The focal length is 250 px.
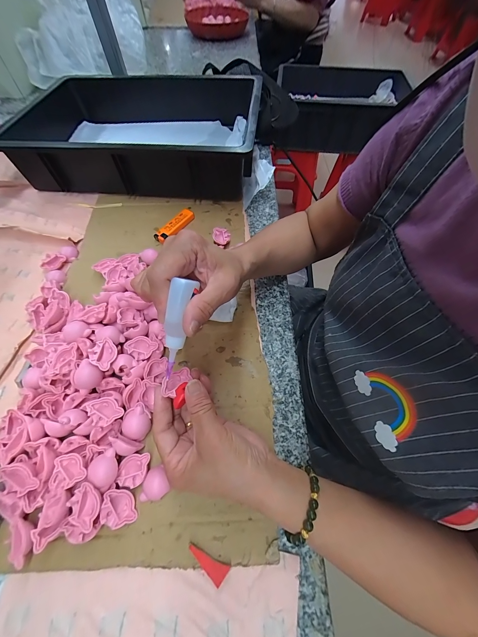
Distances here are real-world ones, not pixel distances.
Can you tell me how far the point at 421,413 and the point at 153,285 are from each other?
0.233m

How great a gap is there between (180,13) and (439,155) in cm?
215.9

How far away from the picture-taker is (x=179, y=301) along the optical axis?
20.5 centimetres

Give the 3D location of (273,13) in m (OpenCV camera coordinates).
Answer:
(0.174, -1.518, 1.238)

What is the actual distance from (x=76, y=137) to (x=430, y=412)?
33.52 inches

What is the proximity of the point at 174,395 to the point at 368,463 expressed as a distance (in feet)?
0.887

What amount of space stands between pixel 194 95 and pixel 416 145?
0.553 metres

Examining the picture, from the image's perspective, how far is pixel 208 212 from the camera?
467mm

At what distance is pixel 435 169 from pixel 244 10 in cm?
166.8

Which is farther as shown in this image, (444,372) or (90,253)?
(90,253)

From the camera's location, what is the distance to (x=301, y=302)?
0.494m

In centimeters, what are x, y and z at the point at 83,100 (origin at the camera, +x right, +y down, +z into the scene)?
(-33.9, -47.5, 54.3)

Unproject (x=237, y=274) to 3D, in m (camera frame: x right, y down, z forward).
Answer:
(-0.002, -0.040, 0.227)

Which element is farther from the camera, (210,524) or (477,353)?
(210,524)

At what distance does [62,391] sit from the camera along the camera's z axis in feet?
0.920

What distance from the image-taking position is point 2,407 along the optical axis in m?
0.295

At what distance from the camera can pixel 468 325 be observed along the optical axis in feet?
0.570

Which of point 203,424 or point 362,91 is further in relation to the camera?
point 362,91

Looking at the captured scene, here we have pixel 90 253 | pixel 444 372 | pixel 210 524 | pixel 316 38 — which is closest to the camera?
pixel 444 372

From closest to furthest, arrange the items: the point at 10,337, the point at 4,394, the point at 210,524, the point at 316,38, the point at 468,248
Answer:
the point at 468,248 < the point at 210,524 < the point at 4,394 < the point at 10,337 < the point at 316,38

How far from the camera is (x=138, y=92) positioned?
0.542 meters

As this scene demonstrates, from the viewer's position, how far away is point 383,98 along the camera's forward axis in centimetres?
118.2

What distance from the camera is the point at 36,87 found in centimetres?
71.3
